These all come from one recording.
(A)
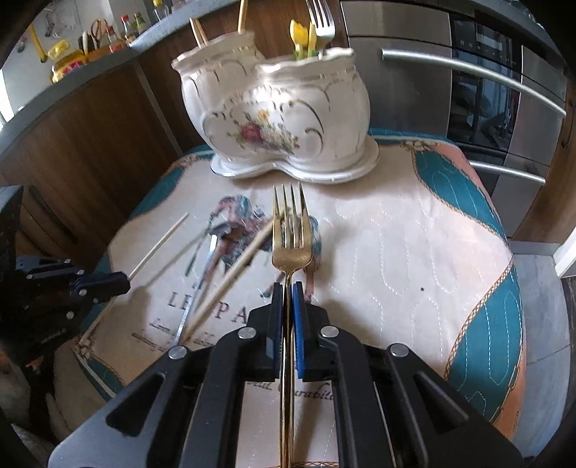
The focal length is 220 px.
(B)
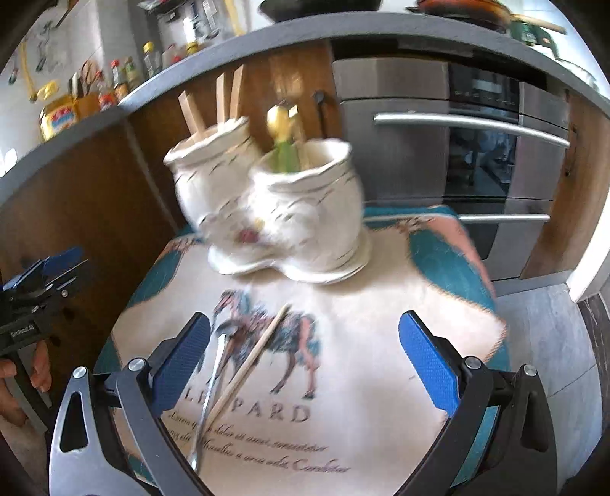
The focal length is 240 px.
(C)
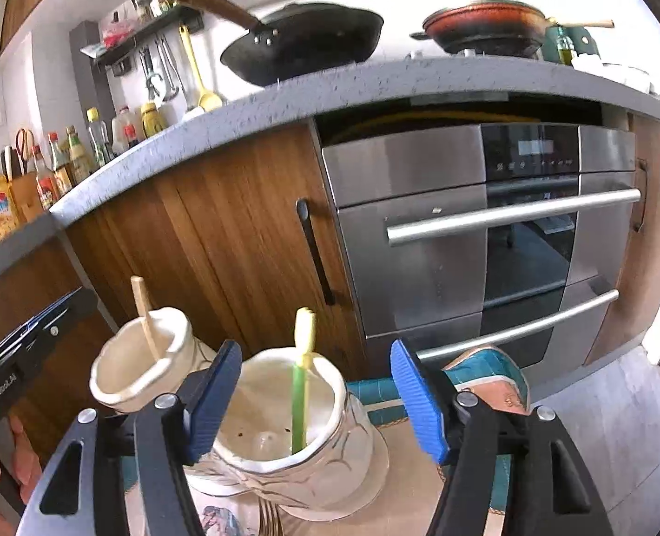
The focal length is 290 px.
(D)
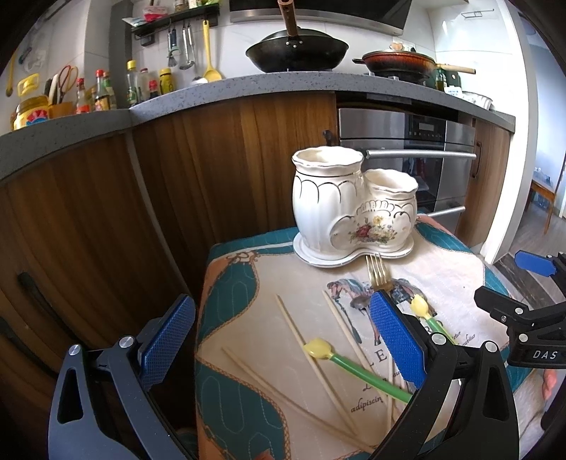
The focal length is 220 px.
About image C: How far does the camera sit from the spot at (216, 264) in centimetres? 38.3
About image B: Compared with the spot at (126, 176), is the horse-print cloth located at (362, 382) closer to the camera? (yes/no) yes
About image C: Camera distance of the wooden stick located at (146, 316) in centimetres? 17.6
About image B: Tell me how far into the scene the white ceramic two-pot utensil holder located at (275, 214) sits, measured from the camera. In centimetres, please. 17.5
